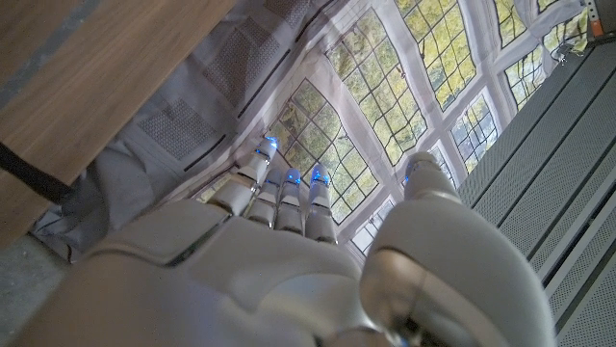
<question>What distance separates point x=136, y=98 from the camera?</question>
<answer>About 0.428 metres.</answer>
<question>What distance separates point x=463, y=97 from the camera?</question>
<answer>About 0.674 metres.</answer>
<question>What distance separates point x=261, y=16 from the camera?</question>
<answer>About 0.490 metres.</answer>
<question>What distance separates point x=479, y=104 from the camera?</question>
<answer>About 0.704 metres.</answer>
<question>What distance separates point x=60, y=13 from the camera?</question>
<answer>About 0.213 metres.</answer>
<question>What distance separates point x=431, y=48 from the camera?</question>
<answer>About 0.582 metres.</answer>
